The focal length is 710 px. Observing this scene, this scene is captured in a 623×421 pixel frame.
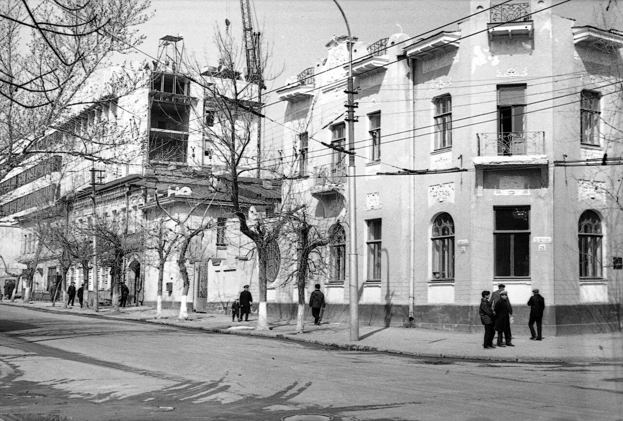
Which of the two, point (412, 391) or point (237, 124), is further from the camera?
point (237, 124)

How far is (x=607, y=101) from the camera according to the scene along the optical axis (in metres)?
24.6

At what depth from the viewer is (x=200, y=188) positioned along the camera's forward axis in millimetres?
48906

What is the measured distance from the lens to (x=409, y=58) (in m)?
27.5

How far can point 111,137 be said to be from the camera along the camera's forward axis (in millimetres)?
20141

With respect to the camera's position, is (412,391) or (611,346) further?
(412,391)

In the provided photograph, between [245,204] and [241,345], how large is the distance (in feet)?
48.2

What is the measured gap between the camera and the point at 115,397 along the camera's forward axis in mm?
11164

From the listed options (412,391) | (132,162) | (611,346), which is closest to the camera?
(611,346)

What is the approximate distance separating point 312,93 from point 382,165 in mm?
5963

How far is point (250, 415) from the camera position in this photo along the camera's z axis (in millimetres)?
9273

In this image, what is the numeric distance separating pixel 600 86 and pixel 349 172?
27.7 feet

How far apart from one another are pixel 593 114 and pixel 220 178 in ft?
45.7

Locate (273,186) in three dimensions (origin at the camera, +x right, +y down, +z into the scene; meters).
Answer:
(-2.37, -1.46, 44.00)

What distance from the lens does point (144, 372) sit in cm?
1431

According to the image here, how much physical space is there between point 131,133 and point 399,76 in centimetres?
1190

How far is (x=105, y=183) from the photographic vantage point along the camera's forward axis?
183 feet

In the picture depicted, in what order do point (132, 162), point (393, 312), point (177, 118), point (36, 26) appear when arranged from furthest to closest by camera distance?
point (177, 118), point (393, 312), point (132, 162), point (36, 26)

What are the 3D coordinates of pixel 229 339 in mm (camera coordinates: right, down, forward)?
(-2689, 4237, 23297)

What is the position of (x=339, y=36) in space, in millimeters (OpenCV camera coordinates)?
(1212, -7535, 30766)

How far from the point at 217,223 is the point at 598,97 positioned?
20.1m

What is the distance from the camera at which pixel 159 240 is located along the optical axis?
3691 centimetres

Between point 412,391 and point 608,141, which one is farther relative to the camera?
point 608,141
